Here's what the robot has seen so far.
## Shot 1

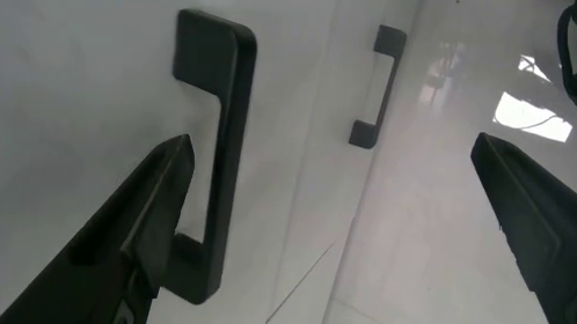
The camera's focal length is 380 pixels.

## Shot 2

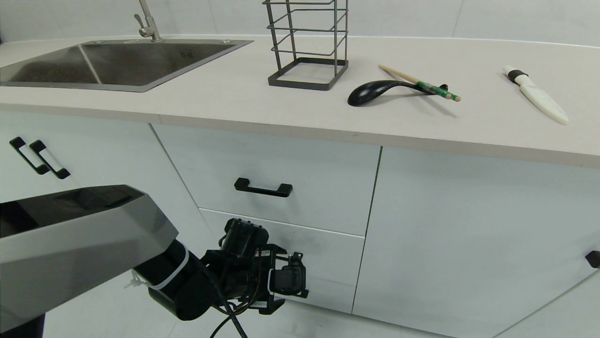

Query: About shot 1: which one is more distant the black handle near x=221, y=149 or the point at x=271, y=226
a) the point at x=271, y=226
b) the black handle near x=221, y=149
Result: a
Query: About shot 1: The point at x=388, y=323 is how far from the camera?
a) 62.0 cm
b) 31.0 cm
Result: a
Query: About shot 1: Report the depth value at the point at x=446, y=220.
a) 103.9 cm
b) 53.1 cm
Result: b
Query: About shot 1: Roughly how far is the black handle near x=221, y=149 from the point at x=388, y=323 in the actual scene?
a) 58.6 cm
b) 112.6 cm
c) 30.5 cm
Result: a
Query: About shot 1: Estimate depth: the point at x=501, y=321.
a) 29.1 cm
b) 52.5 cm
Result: b
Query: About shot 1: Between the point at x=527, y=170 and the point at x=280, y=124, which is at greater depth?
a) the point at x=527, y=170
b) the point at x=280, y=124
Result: b
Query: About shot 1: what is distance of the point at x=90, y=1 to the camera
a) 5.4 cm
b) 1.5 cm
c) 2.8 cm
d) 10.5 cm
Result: d
